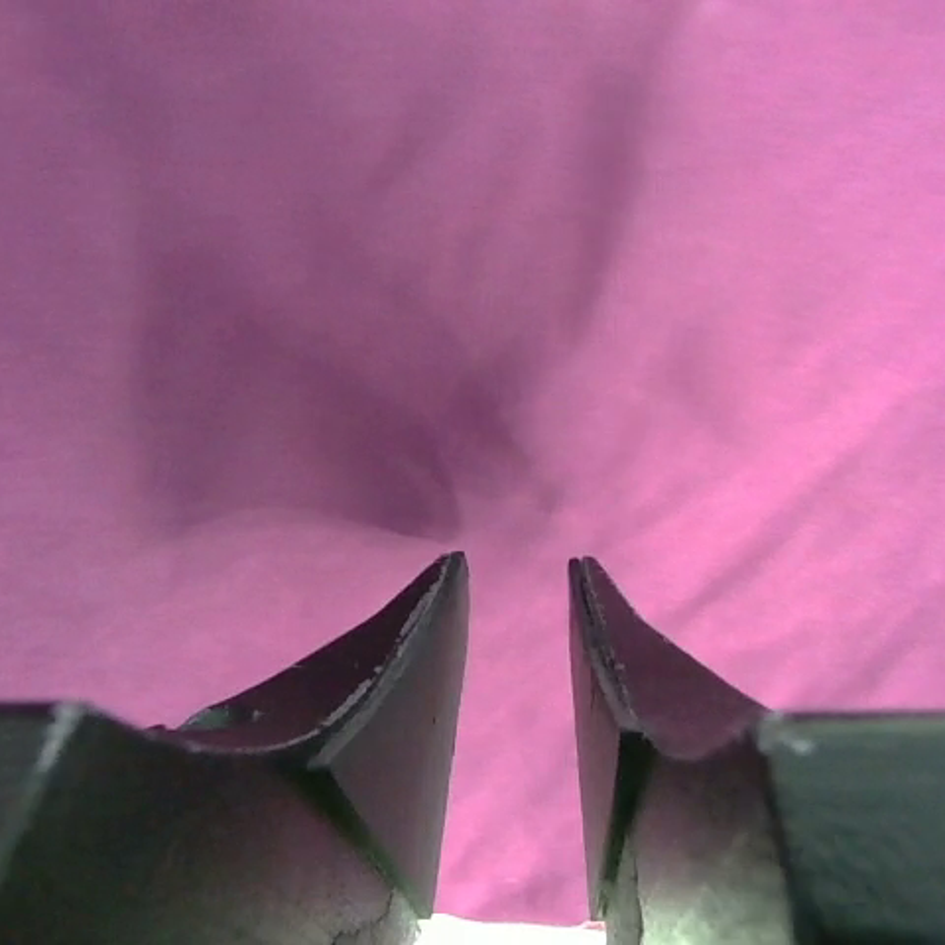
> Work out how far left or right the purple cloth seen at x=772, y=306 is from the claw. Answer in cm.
right by 4.7
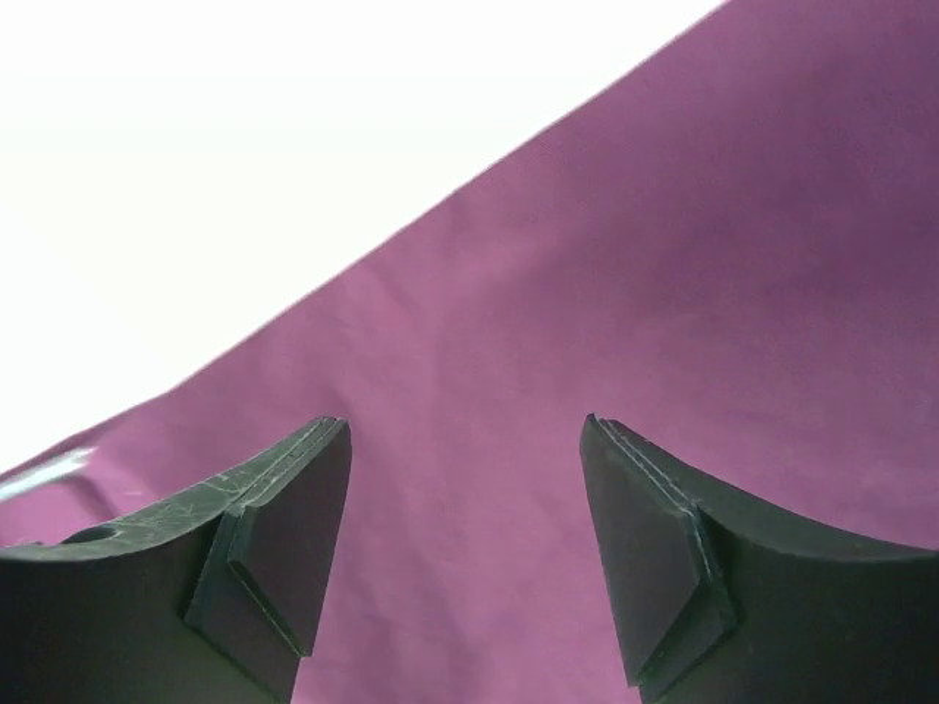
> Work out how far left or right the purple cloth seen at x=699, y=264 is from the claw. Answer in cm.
right by 7.2
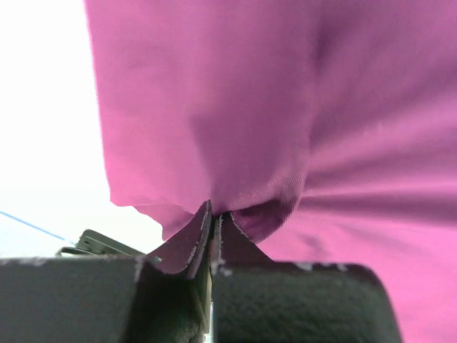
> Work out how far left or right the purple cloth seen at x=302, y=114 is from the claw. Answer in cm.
right by 4.8
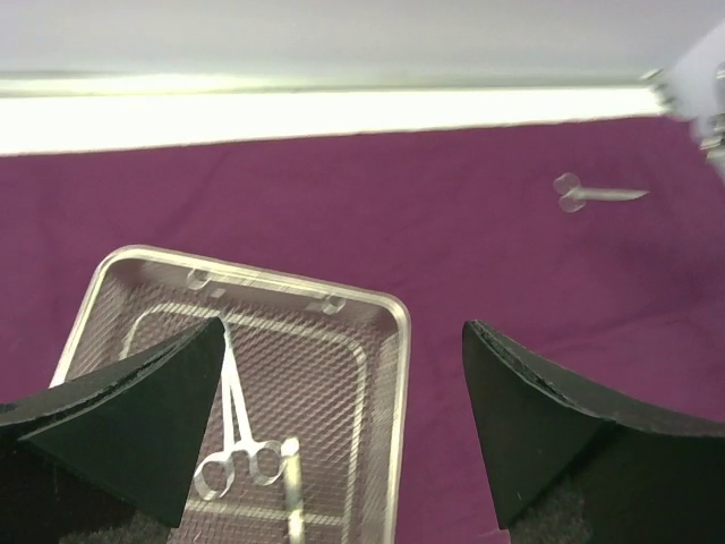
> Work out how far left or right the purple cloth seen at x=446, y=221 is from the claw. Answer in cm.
right by 10.0
